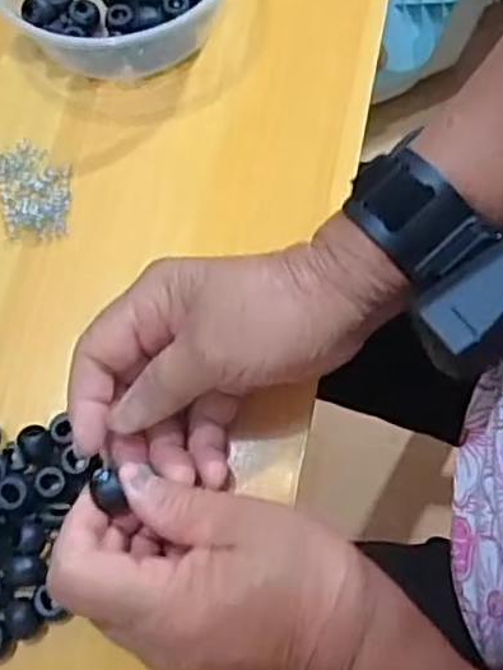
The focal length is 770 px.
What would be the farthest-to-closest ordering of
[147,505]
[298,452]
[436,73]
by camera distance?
[436,73], [298,452], [147,505]

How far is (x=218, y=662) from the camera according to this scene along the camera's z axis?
0.282 meters

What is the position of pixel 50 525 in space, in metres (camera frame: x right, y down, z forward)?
(-0.091, 0.086, 0.343)

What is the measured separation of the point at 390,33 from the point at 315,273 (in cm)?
84.6

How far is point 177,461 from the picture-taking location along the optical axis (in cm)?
33.3

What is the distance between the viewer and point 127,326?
0.321 meters

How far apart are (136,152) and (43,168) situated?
0.050 meters

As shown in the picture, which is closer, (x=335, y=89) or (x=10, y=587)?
(x=10, y=587)

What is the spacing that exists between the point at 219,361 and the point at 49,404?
13.5 centimetres

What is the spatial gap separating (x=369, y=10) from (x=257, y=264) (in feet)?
0.696

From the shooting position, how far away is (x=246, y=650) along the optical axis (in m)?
0.278

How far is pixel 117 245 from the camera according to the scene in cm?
40.9

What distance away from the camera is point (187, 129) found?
41.9 centimetres

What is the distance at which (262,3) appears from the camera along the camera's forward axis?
1.467 ft

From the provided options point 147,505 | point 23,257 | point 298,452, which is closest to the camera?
point 147,505

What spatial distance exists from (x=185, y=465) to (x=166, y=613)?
0.236 ft

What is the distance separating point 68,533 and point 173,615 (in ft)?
0.172

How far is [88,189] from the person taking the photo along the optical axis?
0.405m

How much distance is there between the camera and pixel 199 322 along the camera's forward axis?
1.024 feet

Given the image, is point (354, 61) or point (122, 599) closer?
point (122, 599)

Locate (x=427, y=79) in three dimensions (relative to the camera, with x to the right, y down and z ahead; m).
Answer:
(0.228, -0.333, 1.013)

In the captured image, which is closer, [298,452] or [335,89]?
[298,452]

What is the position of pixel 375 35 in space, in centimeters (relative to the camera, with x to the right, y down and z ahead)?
(7.0, -17.2, 44.5)
